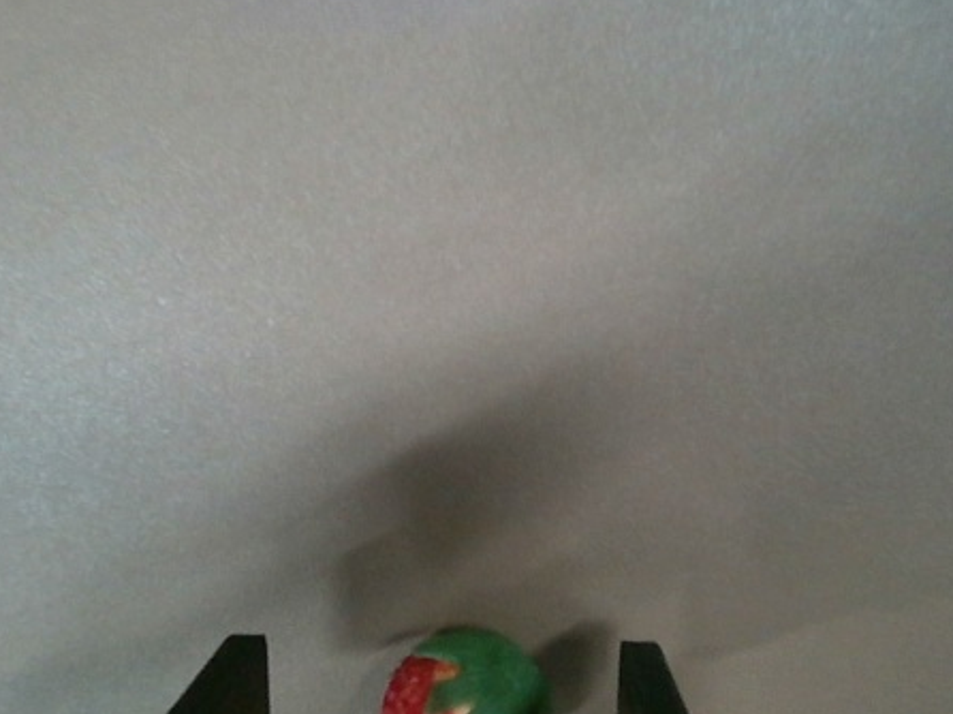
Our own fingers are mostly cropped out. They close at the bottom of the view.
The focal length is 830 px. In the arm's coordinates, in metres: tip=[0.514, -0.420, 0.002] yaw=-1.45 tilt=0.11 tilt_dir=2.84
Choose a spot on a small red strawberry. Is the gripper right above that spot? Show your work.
Small red strawberry: at (466, 704)
Going straight down, the gripper lands at: (441, 704)
Offset right in the picture ≈ 0.006 m
Offset up in the picture ≈ 0.010 m
Picture right, in the arm's axes = (cos(yaw), sin(yaw)) = (cos(-1.45), sin(-1.45)) = (0.121, -0.993)
Picture up, in the arm's axes = (-sin(yaw), cos(yaw)) = (0.993, 0.121)
Move = offset right · picture right + offset up · picture up = 0.006 · (0.121, -0.993) + 0.010 · (0.993, 0.121) = (0.011, -0.005) m
New position = tip + move = (0.514, -0.420) + (0.011, -0.005) = (0.525, -0.425) m
Length of the move = √(0.011² + (-0.005)²) = 0.012 m
Lined up (within 0.02 m)? 0.012 < 0.02, so yes
